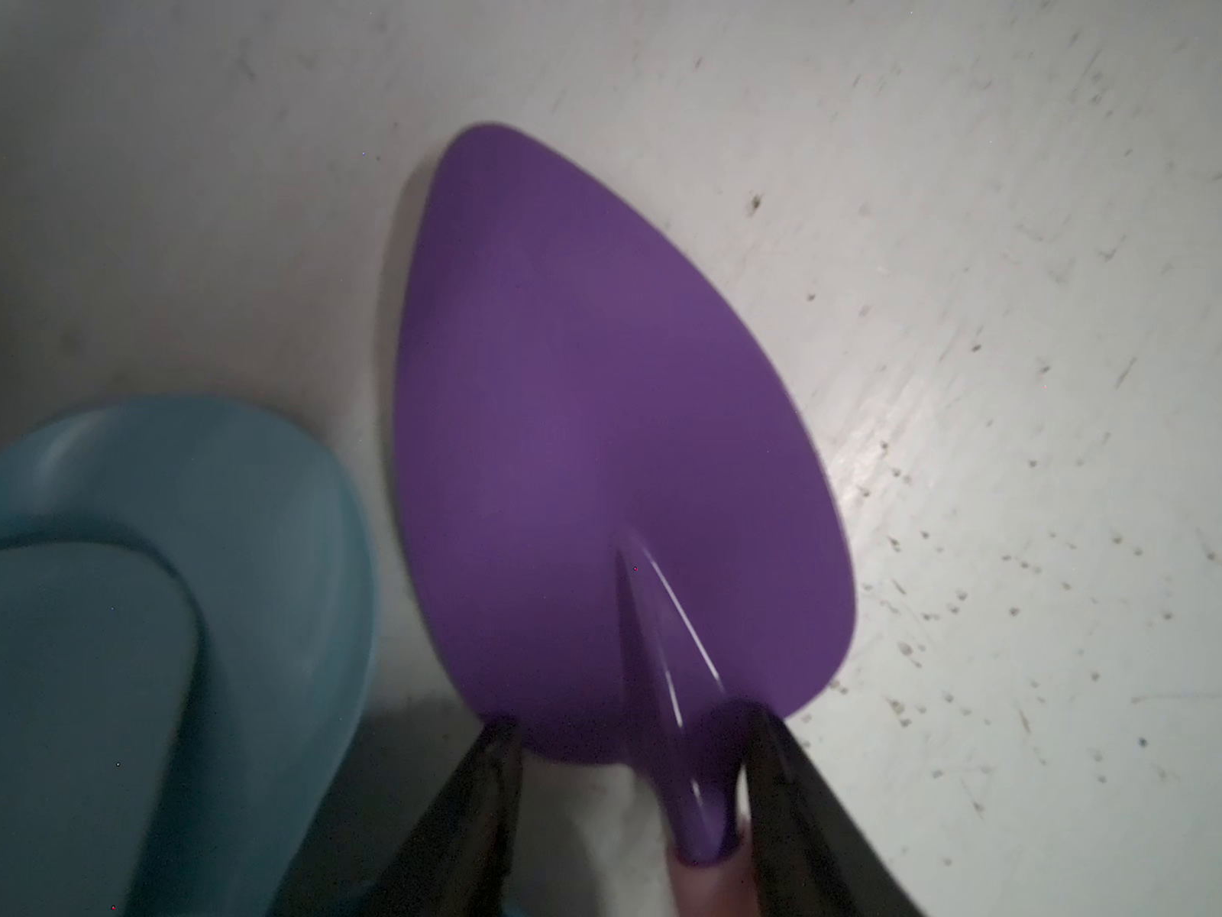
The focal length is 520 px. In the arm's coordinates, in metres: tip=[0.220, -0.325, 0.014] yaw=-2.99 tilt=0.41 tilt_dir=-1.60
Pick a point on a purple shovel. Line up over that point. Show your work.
Purple shovel: pixel (625, 549)
Where the gripper would land: (635, 739)
Gap right in the image ≈ -0.002 m
Gap up in the image ≈ 0.035 m
Image right, in the arm's axes = (cos(yaw), sin(yaw)) = (cos(-2.99), sin(-2.99)) = (-0.989, -0.151)
Image up, in the arm's axes = (-sin(yaw), cos(yaw)) = (0.151, -0.989)
Move = gap right × image right + gap up × image up = -0.002 × (-0.989, -0.151) + 0.035 × (0.151, -0.989) = (0.007, -0.034) m
Target = tip + move = (0.220, -0.325) + (0.007, -0.034) = (0.227, -0.359) m
Length of the move = √(0.007² + (-0.034)²) = 0.035 m
Lined up to begin with (within 0.02 m)? 0.035 ≥ 0.02, so no
